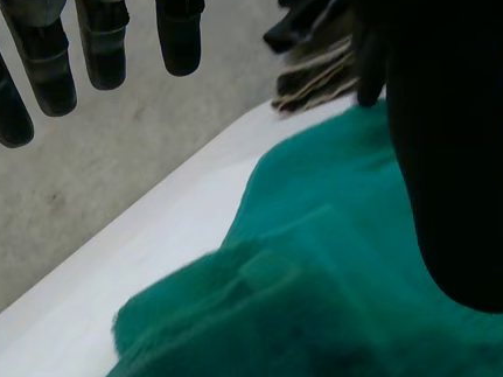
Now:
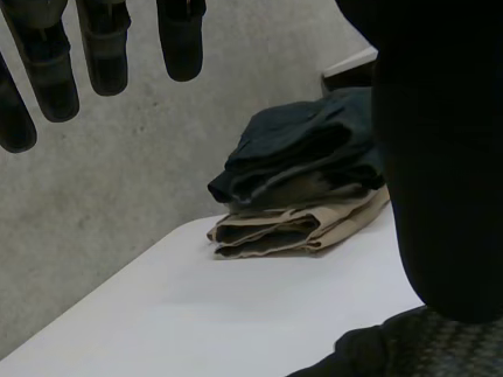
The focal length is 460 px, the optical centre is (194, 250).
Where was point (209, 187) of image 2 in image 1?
[267, 39]
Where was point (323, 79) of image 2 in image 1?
out of view
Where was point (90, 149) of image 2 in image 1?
[137, 36]
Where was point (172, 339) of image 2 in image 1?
[233, 188]
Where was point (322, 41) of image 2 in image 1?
out of view
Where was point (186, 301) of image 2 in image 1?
[249, 159]
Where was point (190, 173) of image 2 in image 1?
[250, 57]
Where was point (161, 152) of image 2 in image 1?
[215, 35]
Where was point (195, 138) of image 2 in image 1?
[252, 18]
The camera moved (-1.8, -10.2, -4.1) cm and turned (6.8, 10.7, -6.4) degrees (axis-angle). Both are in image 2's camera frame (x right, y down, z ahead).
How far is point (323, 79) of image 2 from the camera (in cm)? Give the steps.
Same point in image 1: out of view, so can't triangulate
Estimated depth ≈ 164.0 cm
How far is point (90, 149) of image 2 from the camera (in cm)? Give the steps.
Same point in image 1: (137, 36)
Lens distortion: small
With the camera's turn undone = (137, 36) rotated by (-6.8, -10.7, 6.4) degrees = (73, 83)
Parallax in y = 83 - 149 = -66 px
Pixels from centre = 83 - 250 = -167 px
Depth = (focal length × move down - pixels from centre × move ahead) / parallax = (460 × (-10.2) - (-167) × (-4.1)) / (-66) = (-4692 - 684.7) / (-66) = -5376.7 / (-66) = 81.5 cm
